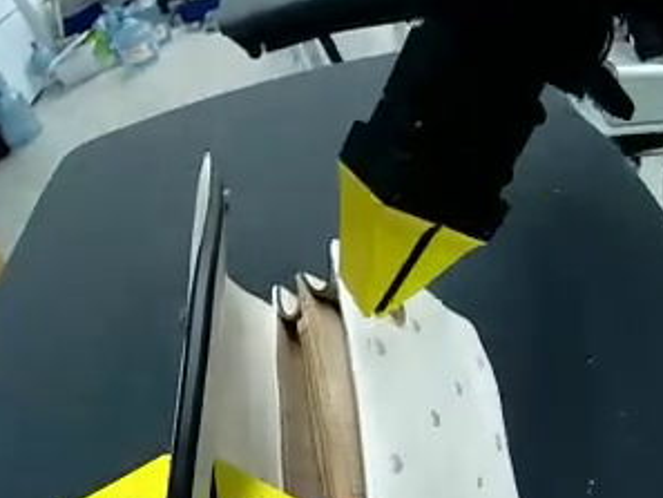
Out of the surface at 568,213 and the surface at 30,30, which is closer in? The surface at 568,213.
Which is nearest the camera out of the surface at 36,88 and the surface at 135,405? The surface at 135,405.
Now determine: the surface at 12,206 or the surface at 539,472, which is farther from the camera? The surface at 12,206.
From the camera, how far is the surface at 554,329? 0.300 meters.
